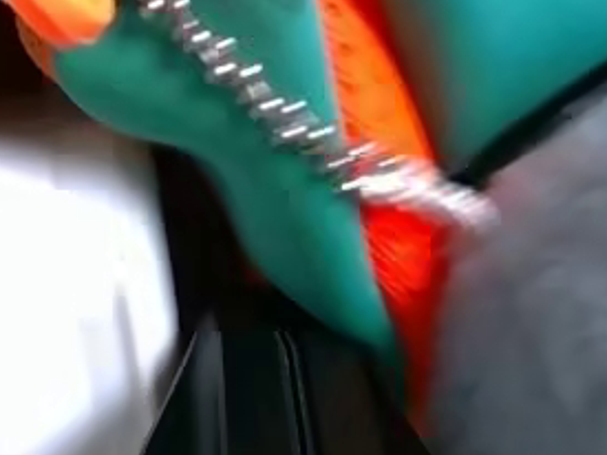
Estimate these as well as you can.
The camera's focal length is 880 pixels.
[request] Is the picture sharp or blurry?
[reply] Blurry
[request] Could you estimate how far the spot at pixel <129, 98> is from the camera? Use a full sentence.
[reply] The distance between the lens and the spot at pixel <129, 98> is 10.4 cm.
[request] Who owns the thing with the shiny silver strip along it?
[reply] The photo can't show who owns it.
[request] Give me the depth of the point at <43, 372>. Use a full sentence.
[reply] The camera is separated from the point at <43, 372> by 10.6 cm.
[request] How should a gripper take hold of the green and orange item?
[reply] Gently, without snagging it
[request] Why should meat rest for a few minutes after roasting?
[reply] Resting helps the meat keep more of its juices when it is cut.
[request] Depth estimate for the spot at pixel <354, 420>, please. Use a full sentence.
[reply] From the lens, the spot at pixel <354, 420> is about 10.1 cm away.
